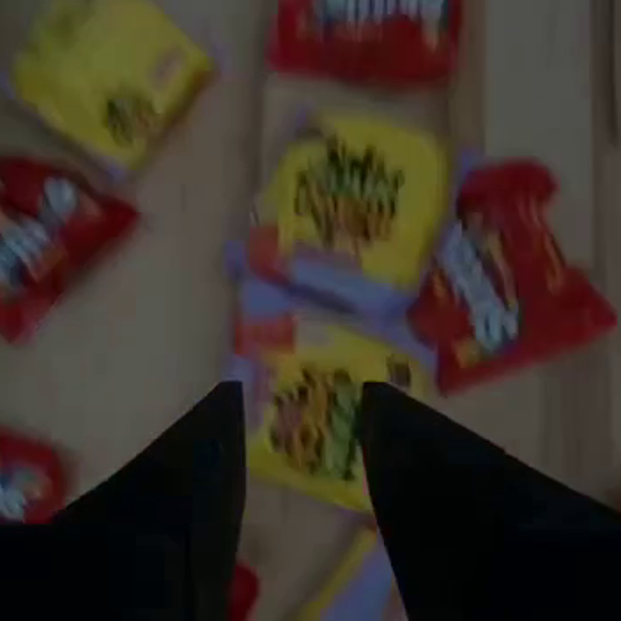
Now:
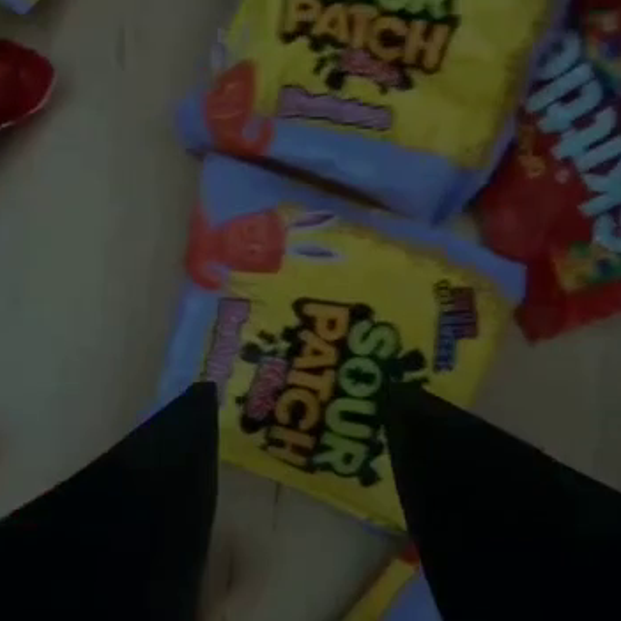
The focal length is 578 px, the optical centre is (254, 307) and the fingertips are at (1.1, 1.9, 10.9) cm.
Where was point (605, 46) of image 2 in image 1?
[476, 231]
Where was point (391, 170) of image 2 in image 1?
[361, 292]
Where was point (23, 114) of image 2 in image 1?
[117, 244]
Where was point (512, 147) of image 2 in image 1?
[429, 281]
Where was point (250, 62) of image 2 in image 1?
[275, 225]
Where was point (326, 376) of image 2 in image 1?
[323, 414]
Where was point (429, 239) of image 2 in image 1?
[382, 334]
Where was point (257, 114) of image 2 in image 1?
[280, 256]
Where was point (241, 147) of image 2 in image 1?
[269, 275]
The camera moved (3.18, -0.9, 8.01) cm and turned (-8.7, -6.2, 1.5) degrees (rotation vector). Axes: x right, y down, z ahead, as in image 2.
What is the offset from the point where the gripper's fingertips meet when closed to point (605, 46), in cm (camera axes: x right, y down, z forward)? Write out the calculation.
Match in image 1: (476, 231)
Lens distortion: small
Corrected for the turn = (476, 231) rotated by (8.7, 6.2, -1.5) degrees = (557, 126)
Disparity in y = 126 - 46 = 80 px
Pixels from centre = 126 - 307 = -181 px
Depth = (focal length × move down - pixels from centre × move ahead) / disparity = (578 × (-0.9) - (-181) × 8.01) / 80 = (-520.2 - (-1449.81)) / 80 = 929.61 / 80 = 11.6 cm
Right of the camera = (x - centre x) × depth / focal length = (605 - 254) × 11.6 / 578 = 7.0 cm
Down from the camera = (y - centre y) × depth / focal length = (46 - 307) × 11.6 / 578 = -5.2 cm
Offset = (right, down, depth) - fingertips = (7.0, -5.2, 11.6) - (1.1, 1.9, 10.9) = (5.9, -7.1, 0.7) cm
Between the fingers? no
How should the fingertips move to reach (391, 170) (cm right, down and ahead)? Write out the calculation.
Match in image 1: (361, 292)
Lens distortion: small
Corrected for the turn = (361, 292) rotated by (8.7, 6.2, -1.5) degrees = (428, 198)
Disparity in x = 428 - 391 = 37 px
Pixels from centre = 428 - 254 = 174 px
Depth = (focal length × move right - pixels from centre × move ahead) / disparity = (578 × 3.18 - 174 × 8.01) / 37 = (1838.04 - 1393.74) / 37 = 444.3 / 37 = 12.0 cm
Right of the camera = (x - centre x) × depth / focal length = (391 - 254) × 12.0 / 578 = 2.8 cm
Down from the camera = (y - centre y) × depth / focal length = (170 - 307) × 12.0 / 578 = -2.8 cm
Offset = (right, down, depth) - fingertips = (2.8, -2.8, 12.0) - (1.1, 1.9, 10.9) = (1.7, -4.7, 1.1) cm
Between the fingers? no
